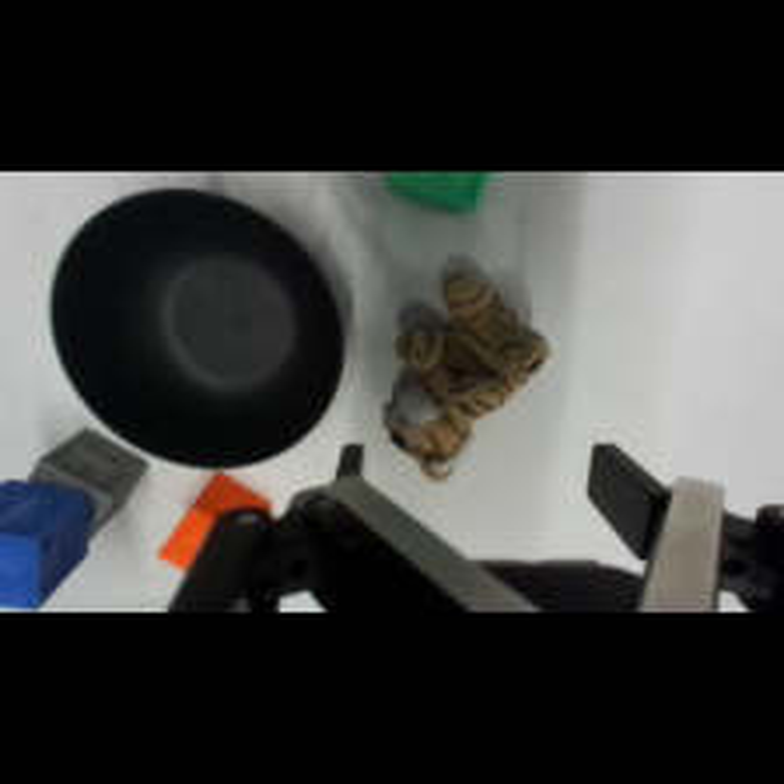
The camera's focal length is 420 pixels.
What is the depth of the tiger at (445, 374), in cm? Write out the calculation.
Real size ≈ 11.9 cm
Opposite edges: (391, 437), (506, 305)
Size in pixels = √((506 - 391)² + (437 - 305)²) = 175 px
Distance from the camera = focal length × real size / size in pixels = 420 × 11.9 / 175 = 28.6 cm
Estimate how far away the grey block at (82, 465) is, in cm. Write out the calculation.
Real size ≈ 6.2 cm
Opposite edges: (62, 446), (120, 502)
Size in pixels = √((120 - 62)² + (502 - 446)²) = 81 px
Distance from the camera = focal length × real size / size in pixels = 420 × 6.2 / 81 = 32.1 cm
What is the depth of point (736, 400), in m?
0.34
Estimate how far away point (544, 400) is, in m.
0.34
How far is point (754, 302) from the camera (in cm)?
31.3
